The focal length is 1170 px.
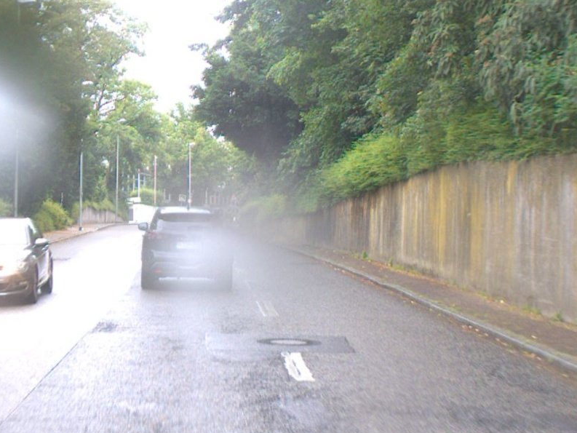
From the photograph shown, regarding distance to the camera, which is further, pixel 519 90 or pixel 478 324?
pixel 519 90

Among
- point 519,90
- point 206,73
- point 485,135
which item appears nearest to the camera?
point 519,90

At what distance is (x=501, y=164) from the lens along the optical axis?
21171 mm

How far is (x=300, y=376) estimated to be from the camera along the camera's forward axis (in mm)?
11149

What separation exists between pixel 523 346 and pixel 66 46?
45914 mm

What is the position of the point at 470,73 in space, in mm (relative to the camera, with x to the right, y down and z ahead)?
(3258, -2460, 21564)

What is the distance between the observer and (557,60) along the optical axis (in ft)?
51.5

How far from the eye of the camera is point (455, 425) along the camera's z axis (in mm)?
8737

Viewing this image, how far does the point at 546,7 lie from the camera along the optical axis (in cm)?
1674

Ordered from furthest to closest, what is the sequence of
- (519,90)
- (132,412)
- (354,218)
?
1. (354,218)
2. (519,90)
3. (132,412)

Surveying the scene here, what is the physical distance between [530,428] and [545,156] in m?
10.1

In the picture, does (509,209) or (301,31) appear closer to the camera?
(509,209)

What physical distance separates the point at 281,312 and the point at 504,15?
218 inches

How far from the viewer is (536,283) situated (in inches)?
738

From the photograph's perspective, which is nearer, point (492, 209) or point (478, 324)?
point (478, 324)

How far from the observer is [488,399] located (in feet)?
33.5

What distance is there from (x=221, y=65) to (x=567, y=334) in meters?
43.7

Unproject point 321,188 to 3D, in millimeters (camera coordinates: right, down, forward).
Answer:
(1286, -1064, 46929)

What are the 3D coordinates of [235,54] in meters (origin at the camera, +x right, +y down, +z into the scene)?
(-2.64, -7.65, 58.05)

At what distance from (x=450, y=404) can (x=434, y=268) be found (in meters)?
17.6

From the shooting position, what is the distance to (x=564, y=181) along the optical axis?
17392mm

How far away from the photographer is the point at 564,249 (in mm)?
17305

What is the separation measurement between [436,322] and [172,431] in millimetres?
9676
